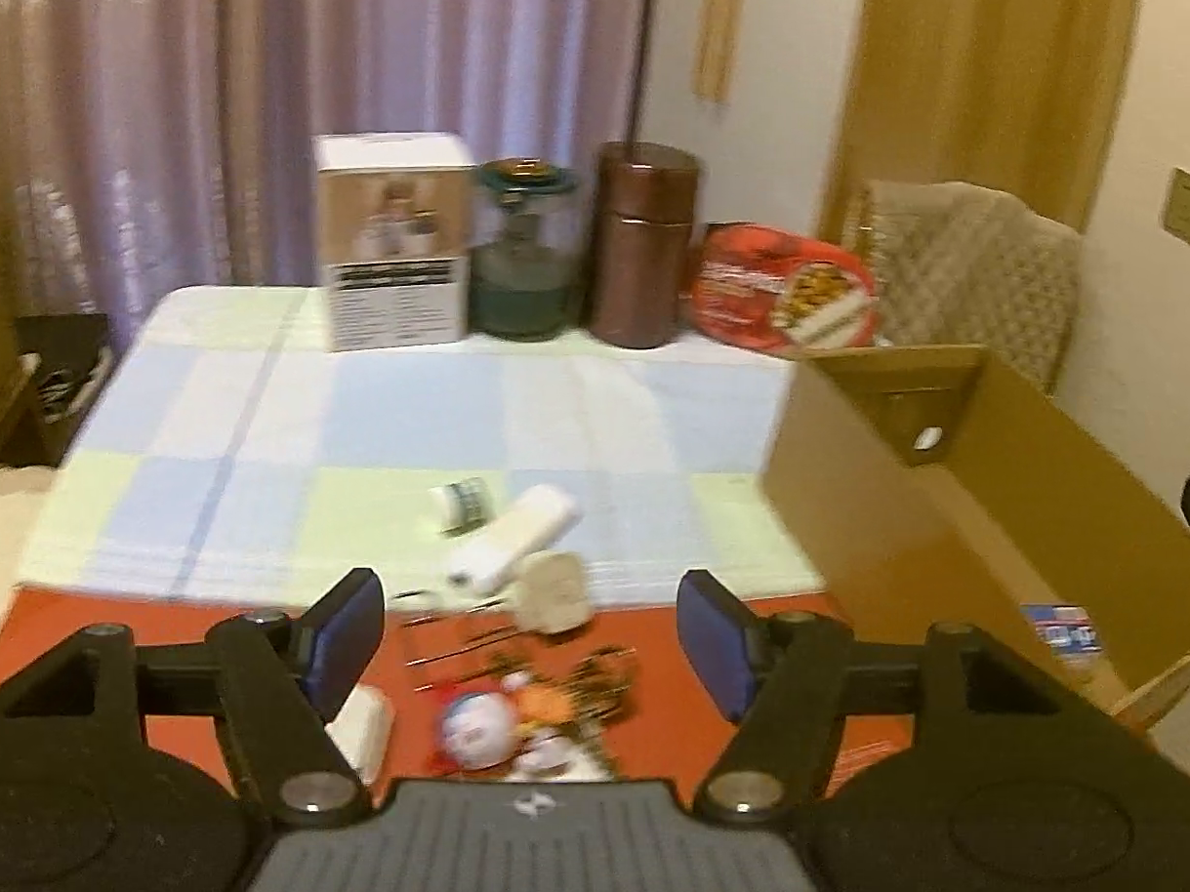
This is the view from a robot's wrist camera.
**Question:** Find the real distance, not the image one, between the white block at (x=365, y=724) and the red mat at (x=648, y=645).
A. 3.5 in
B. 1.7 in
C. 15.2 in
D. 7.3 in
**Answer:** D

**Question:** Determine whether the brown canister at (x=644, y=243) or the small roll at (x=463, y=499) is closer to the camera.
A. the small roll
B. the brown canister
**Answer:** A

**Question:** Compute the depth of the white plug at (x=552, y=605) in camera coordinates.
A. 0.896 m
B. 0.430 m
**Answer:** B

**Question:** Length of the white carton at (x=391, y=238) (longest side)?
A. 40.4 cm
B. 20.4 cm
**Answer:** B

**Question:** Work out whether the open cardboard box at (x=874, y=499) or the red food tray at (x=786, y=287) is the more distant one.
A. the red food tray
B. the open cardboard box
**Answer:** A

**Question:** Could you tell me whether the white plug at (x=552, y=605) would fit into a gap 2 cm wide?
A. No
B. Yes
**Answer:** A

